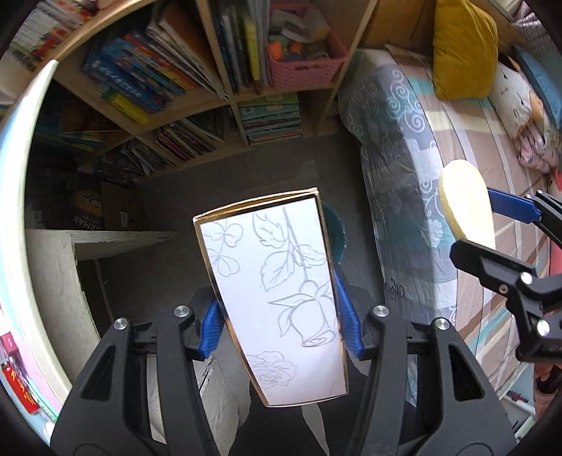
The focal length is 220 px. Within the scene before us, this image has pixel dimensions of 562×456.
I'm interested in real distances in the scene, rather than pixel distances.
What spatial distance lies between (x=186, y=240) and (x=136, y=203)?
0.903ft

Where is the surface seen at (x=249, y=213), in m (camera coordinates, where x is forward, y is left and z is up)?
(0.075, 0.011, 0.002)

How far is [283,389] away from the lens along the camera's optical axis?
8.3cm

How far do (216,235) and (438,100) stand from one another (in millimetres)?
683

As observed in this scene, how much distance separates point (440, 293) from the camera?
16.60 inches

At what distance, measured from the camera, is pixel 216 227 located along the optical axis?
0.076 meters

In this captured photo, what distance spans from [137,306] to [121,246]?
427 mm

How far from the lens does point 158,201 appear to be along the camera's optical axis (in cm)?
82.8

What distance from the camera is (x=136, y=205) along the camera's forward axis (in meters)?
0.753

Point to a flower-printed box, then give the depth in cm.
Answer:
(270,280), 7.8 cm

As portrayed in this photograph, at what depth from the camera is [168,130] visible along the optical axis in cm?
57.8

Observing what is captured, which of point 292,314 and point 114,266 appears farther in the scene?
point 114,266

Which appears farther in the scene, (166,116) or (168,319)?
(166,116)

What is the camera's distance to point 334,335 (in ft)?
0.267

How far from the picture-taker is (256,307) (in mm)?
79

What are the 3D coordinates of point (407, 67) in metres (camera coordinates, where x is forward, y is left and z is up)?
(0.423, -0.358, 0.432)

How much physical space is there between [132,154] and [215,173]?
35.3 centimetres

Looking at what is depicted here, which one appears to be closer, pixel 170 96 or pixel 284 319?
pixel 284 319
